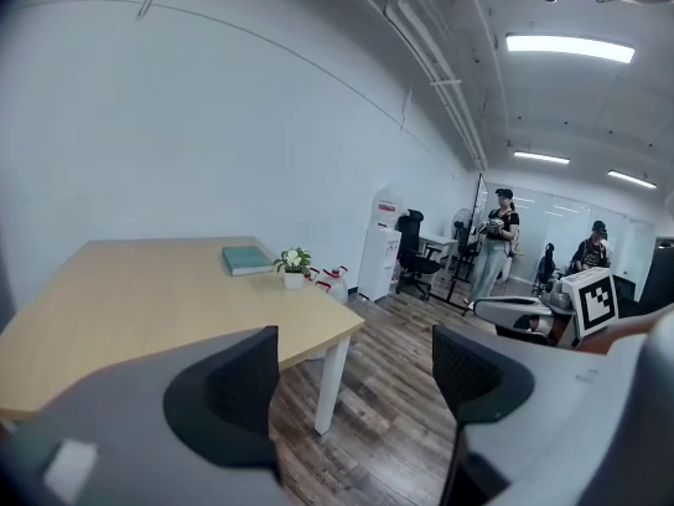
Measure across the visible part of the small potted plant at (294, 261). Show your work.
Real size ~ 11.7 cm
Edges: (285, 280), (300, 249)
Size in pixels = sqrt((300 - 285)**2 + (280 - 249)**2) = 34 px
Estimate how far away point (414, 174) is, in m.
2.56
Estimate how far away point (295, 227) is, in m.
1.45
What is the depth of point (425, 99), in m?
2.29
